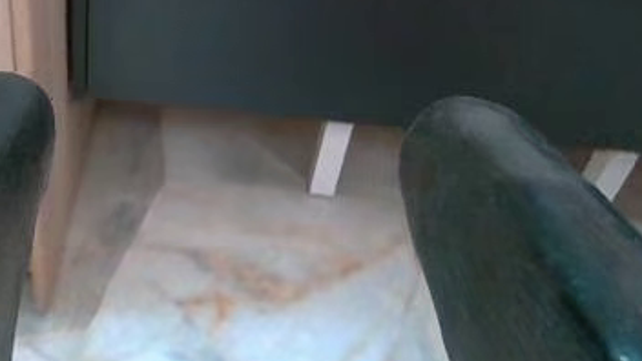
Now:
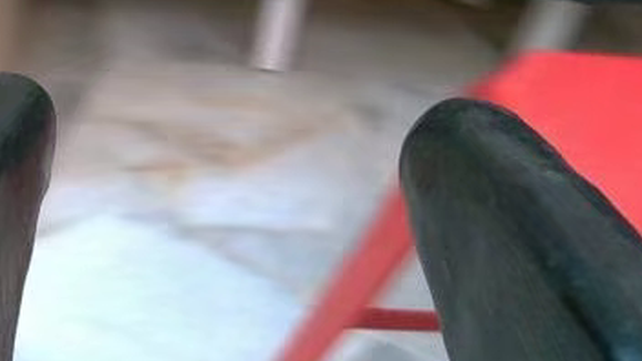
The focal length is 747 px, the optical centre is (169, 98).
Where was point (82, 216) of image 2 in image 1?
[127, 353]
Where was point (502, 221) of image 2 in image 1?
on the gripper
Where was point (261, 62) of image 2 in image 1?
[319, 188]
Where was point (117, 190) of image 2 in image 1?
[163, 326]
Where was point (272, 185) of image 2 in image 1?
[317, 325]
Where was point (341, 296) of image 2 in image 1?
out of view
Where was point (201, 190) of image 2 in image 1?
[246, 329]
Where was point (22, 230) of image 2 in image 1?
on the gripper
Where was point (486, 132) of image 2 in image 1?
on the gripper
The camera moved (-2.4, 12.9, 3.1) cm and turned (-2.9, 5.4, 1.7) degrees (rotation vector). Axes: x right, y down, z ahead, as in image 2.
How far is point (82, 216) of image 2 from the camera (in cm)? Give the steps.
Same point in image 1: (127, 353)
Lens distortion: small
Corrected for the turn = (127, 353) rotated by (2.9, -5.4, -1.7) degrees = (64, 316)
Shift in y = 316 − 216 = 100 px
Pixels from centre = 316 − 98 = 218 px
Depth = (focal length × move down − pixels from centre × move ahead) / shift = (747 × 12.9 − 218 × 3.1) / 100 = (9636.3 − 675.8) / 100 = 8960.5 / 100 = 89.6 cm
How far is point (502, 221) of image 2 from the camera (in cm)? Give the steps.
Same point in image 1: it moves with the camera, so can't triangulate
Estimated depth ≈ 7.6 cm
